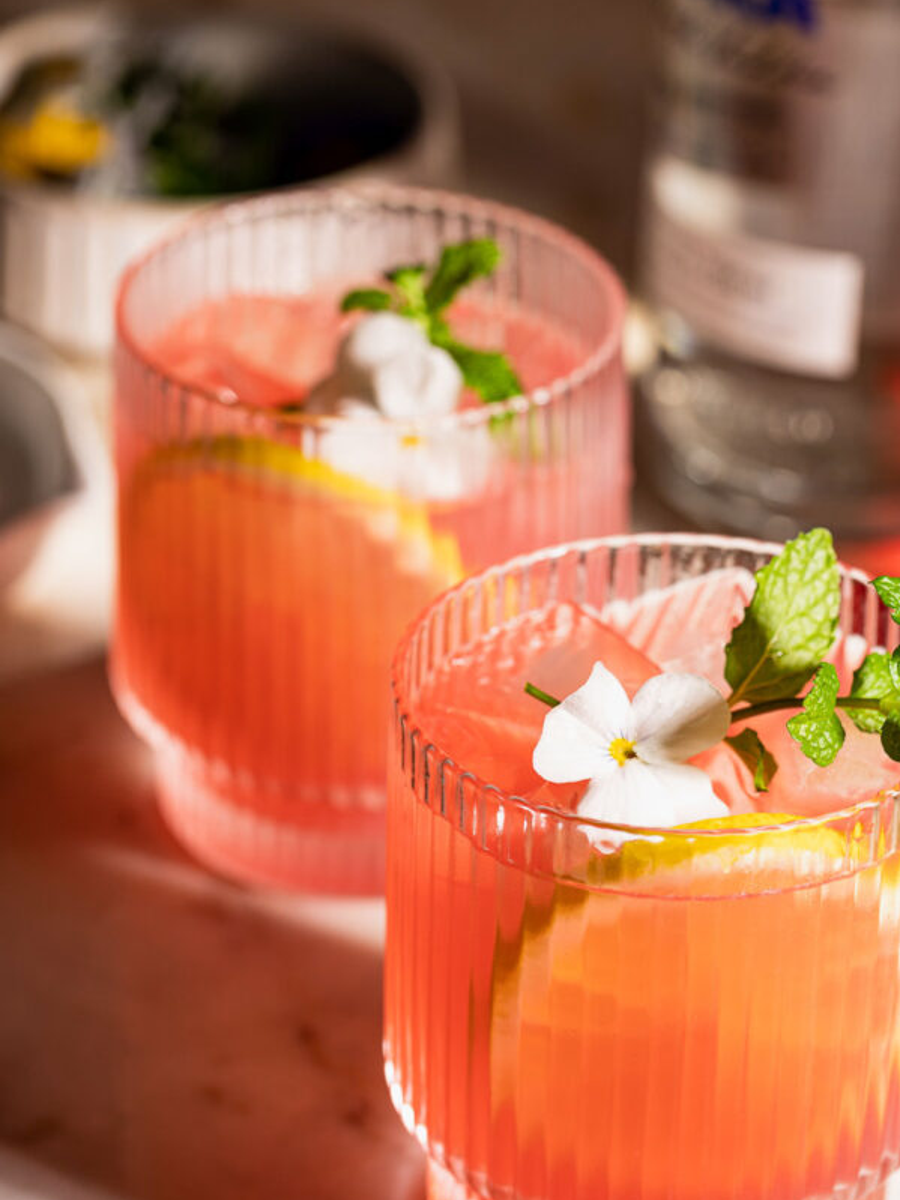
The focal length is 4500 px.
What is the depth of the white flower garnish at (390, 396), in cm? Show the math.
Edge pixels: (401, 316), (402, 494)
Actual size: about 2.4 cm
Apparent size = sqrt((402 - 401)^2 + (494 - 316)^2) = 178 px
Distance = focal length * actual size / apparent size = 4500 * 2.4 / 178 = 60.7 cm
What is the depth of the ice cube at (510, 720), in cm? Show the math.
Edge pixels: (584, 609), (478, 780)
Actual size: about 2.6 cm
Apparent size = sqrt((584 - 478)^2 + (780 - 609)^2) = 201 px
Distance = focal length * actual size / apparent size = 4500 * 2.6 / 201 = 58.2 cm
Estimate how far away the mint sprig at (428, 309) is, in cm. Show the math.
Edge pixels: (341, 300), (520, 395)
Actual size: about 2.8 cm
Apparent size = sqrt((520 - 341)^2 + (395 - 300)^2) = 203 px
Distance = focal length * actual size / apparent size = 4500 * 2.8 / 203 = 62.1 cm
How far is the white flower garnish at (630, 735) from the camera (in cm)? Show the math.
Edge pixels: (538, 741), (723, 739)
Actual size: about 2.2 cm
Apparent size = sqrt((723 - 538)^2 + (741 - 739)^2) = 185 px
Distance = focal length * actual size / apparent size = 4500 * 2.2 / 185 = 53.5 cm
